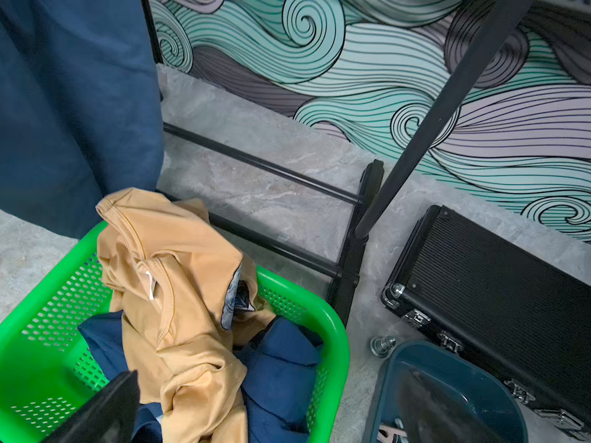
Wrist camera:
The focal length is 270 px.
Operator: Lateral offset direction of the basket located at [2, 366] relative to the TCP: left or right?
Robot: left
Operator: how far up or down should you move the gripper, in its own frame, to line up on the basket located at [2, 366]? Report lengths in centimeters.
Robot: down 16.7
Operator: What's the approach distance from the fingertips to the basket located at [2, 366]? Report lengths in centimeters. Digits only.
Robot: 13.6
